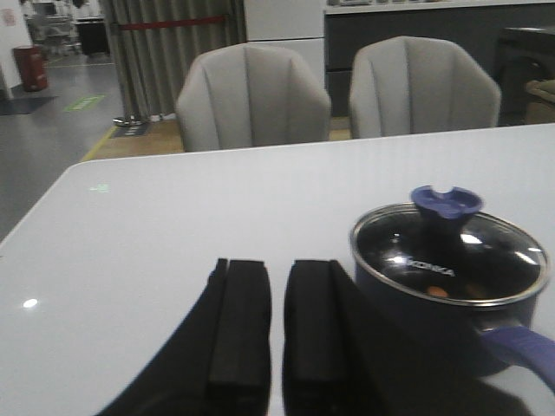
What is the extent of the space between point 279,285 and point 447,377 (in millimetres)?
440

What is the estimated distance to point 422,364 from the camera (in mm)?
68

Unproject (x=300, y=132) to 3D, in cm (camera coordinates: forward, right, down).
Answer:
(134.8, 7.0, -18.0)

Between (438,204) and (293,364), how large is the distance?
0.33 meters

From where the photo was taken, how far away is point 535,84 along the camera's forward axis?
173.7cm

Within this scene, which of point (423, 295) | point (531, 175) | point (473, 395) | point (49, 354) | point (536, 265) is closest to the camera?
point (473, 395)

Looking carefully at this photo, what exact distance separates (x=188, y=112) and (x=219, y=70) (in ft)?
0.59

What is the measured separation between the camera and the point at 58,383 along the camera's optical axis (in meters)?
0.38

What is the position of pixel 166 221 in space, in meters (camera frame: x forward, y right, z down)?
(0.651, -0.170, 0.050)

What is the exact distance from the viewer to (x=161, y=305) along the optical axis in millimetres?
475

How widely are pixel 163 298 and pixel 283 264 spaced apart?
0.487 ft

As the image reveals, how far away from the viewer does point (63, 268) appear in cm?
54.5

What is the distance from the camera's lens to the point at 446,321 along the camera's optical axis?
0.33 meters

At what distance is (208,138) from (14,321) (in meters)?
0.91

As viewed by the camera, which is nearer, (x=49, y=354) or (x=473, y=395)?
(x=473, y=395)

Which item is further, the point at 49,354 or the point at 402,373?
the point at 49,354

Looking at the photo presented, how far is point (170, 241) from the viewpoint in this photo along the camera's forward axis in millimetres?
599

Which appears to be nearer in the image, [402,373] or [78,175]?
[402,373]

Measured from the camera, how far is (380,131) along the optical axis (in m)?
1.38

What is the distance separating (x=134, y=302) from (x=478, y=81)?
122.8cm

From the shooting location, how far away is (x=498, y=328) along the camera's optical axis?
12.35 inches

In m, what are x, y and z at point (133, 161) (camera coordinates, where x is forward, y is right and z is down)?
(0.887, -0.300, -0.057)

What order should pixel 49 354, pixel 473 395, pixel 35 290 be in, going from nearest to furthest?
pixel 473 395
pixel 49 354
pixel 35 290
